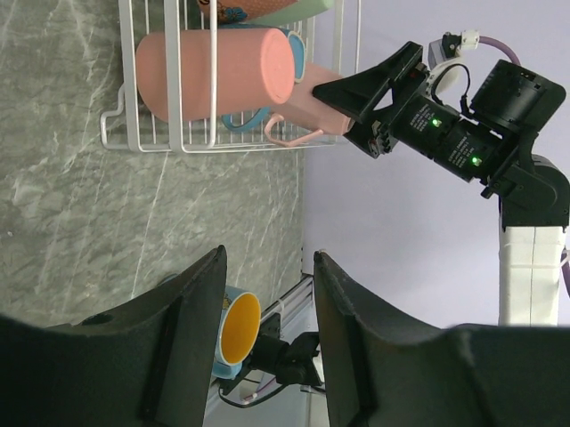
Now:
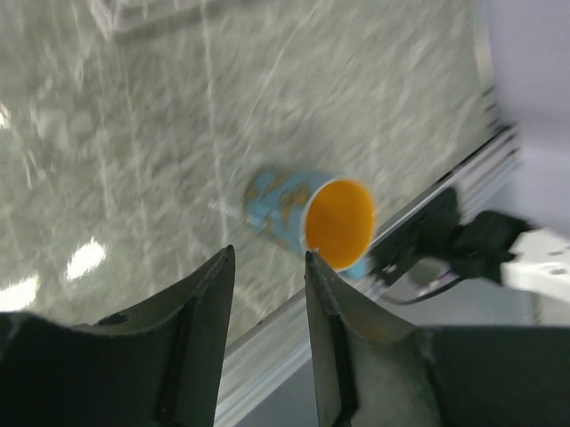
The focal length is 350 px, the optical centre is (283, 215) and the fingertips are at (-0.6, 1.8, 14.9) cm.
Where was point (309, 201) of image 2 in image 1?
[229, 307]
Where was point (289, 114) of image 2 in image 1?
[196, 234]
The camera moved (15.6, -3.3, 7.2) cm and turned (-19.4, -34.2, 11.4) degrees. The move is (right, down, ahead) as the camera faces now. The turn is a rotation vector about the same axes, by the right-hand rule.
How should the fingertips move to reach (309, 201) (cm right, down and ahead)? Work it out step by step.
In image 1: (229, 307)
Lens distortion: small
Corrected for the turn = (229, 307) rotated by (19.4, 34.2, -11.4) degrees = (457, 173)
Disparity in x = 457 − 309 = 148 px
Pixels from centre = 457 − 283 = 174 px
Depth = (focal length × move right − pixels from centre × move ahead) / disparity = (350 × 15.6 − 174 × 7.2) / 148 = (5460 − 1252.8) / 148 = 4207.2 / 148 = 28.4 cm
Right of the camera = (x − centre x) × depth / focal length = (309 − 283) × 28.4 / 350 = 2.1 cm
Down from the camera = (y − centre y) × depth / focal length = (201 − 215) × 28.4 / 350 = -1.1 cm
Offset = (right, down, depth) − fingertips = (2.1, -1.1, 28.4) − (-0.6, 1.8, 14.9) = (2.7, -2.9, 13.5) cm
Between the fingers? no
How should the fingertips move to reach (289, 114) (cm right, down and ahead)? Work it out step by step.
In image 1: (196, 234)
Lens distortion: small
Corrected for the turn = (196, 234) rotated by (19.4, 34.2, -11.4) degrees = (406, 104)
Disparity in x = 406 − 289 = 117 px
Pixels from centre = 406 − 283 = 123 px
Depth = (focal length × move right − pixels from centre × move ahead) / disparity = (350 × 15.6 − 123 × 7.2) / 117 = (5460 − 885.6) / 117 = 4574.4 / 117 = 39.1 cm
Right of the camera = (x − centre x) × depth / focal length = (289 − 283) × 39.1 / 350 = 0.7 cm
Down from the camera = (y − centre y) × depth / focal length = (114 − 215) × 39.1 / 350 = -11.3 cm
Offset = (right, down, depth) − fingertips = (0.7, -11.3, 39.1) − (-0.6, 1.8, 14.9) = (1.3, -13.1, 24.2) cm
Between the fingers? no
